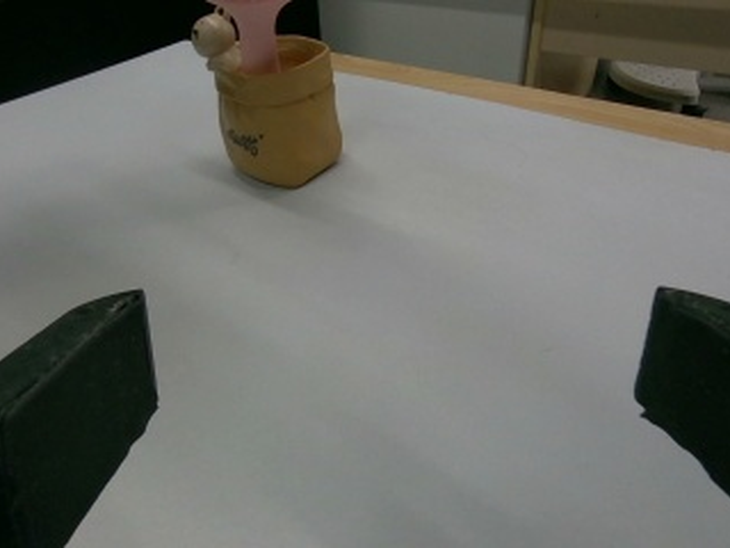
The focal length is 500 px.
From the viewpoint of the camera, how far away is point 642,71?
1728mm

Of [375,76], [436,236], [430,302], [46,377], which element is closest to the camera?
[46,377]

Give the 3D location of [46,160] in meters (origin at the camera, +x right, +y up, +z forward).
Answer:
(-0.262, 0.093, 0.398)

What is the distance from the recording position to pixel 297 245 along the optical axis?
0.284 meters

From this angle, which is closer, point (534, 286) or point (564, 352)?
point (564, 352)

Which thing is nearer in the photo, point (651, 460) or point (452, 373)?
point (651, 460)

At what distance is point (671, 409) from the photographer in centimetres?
8.8

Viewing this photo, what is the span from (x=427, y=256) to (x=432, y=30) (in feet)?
4.626

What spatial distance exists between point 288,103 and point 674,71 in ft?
6.158

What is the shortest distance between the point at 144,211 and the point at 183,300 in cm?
10.3

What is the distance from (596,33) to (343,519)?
1.466 metres

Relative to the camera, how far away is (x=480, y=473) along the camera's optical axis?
0.173 m

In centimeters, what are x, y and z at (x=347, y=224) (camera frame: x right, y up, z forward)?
(-1.0, 2.9, 29.4)

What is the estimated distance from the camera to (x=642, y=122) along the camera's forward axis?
0.409m

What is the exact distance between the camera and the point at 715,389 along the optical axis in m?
0.079

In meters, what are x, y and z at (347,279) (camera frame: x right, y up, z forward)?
(-0.009, -0.003, 0.257)

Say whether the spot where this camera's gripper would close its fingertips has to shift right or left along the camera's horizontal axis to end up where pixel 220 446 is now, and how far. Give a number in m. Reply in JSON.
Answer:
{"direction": "left", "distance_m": 0.061}

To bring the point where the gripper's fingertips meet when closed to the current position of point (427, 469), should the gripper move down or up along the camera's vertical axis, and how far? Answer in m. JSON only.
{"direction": "down", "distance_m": 0.063}

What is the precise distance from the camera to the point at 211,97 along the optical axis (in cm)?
47.9

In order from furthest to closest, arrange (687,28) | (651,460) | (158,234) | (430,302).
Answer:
(687,28), (158,234), (430,302), (651,460)

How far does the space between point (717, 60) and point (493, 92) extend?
40.85 inches

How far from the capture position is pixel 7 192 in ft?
1.179

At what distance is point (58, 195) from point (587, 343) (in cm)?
35.7

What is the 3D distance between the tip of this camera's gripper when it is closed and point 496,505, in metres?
0.095

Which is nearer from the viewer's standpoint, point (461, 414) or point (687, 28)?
point (461, 414)

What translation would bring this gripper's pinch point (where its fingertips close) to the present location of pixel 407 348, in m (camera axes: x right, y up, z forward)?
(0.013, -0.026, 0.107)

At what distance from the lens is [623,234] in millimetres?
269
